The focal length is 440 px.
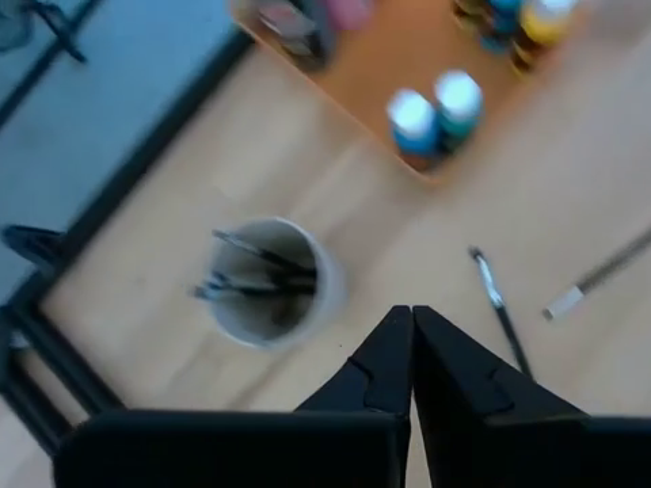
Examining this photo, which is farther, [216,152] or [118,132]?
[118,132]

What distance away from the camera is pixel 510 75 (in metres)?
0.39

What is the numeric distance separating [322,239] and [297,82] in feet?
0.52

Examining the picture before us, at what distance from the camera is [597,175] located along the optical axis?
0.35 metres

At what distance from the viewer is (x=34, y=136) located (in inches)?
63.00

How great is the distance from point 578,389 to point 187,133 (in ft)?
1.43

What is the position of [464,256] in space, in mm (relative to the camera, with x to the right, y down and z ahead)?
(122, 11, 376)

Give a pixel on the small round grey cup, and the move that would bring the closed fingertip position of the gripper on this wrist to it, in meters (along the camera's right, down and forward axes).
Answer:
[263,282], offset (-0.065, 0.008, 0.219)

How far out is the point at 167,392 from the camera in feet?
1.42

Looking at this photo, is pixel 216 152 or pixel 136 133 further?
pixel 136 133

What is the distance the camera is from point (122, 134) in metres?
1.51

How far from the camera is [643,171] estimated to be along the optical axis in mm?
346

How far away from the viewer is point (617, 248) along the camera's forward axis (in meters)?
0.34

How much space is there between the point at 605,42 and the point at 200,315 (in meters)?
0.45

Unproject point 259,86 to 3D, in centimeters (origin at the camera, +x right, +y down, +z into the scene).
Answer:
(-6.5, -15.8, 44.9)

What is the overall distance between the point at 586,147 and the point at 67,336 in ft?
1.75

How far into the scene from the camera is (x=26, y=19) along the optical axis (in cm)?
151.4

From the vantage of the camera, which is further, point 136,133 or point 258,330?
point 136,133
